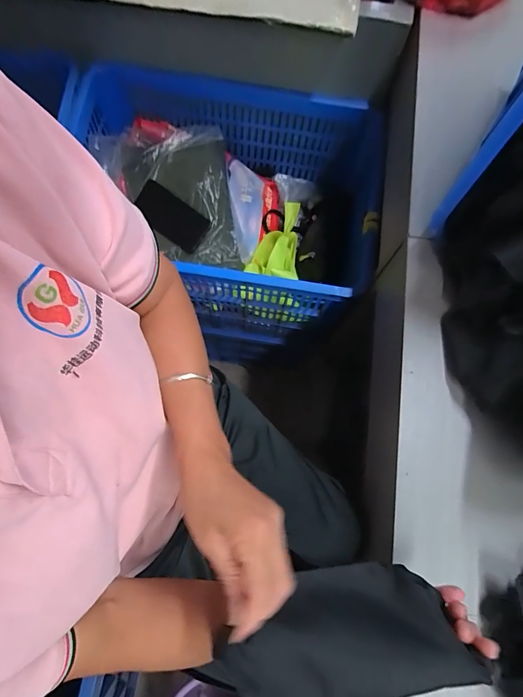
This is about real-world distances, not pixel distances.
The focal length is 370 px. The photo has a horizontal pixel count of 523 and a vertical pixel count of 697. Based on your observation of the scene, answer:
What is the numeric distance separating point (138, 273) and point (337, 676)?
359 mm

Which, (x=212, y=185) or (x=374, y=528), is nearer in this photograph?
(x=374, y=528)

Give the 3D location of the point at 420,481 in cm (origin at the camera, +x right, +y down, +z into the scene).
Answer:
(19.5, 16.7, 43.9)

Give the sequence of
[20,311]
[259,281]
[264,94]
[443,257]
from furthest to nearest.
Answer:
[264,94] > [259,281] > [443,257] > [20,311]

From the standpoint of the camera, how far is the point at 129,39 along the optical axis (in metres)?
0.699

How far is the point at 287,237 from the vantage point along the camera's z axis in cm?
87.2

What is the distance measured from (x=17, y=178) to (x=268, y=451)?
0.400 meters

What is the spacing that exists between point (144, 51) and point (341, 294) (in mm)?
560

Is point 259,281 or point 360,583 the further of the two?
point 259,281

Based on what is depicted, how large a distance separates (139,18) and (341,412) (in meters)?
0.843

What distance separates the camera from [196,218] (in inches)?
32.09

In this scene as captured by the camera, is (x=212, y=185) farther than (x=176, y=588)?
Yes

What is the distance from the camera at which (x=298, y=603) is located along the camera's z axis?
29.6 cm

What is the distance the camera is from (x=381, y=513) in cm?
54.7

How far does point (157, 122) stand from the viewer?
842mm

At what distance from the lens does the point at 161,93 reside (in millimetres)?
794

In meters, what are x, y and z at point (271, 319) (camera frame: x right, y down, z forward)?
(0.022, -0.058, 0.853)

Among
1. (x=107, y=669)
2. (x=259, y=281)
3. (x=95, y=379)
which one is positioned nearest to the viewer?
(x=95, y=379)

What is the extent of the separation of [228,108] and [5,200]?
0.741 metres

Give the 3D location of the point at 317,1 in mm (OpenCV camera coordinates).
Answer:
(84, -522, 636)

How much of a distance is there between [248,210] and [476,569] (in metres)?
0.783

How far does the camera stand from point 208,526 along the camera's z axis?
26.2 cm

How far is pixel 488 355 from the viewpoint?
0.452 metres
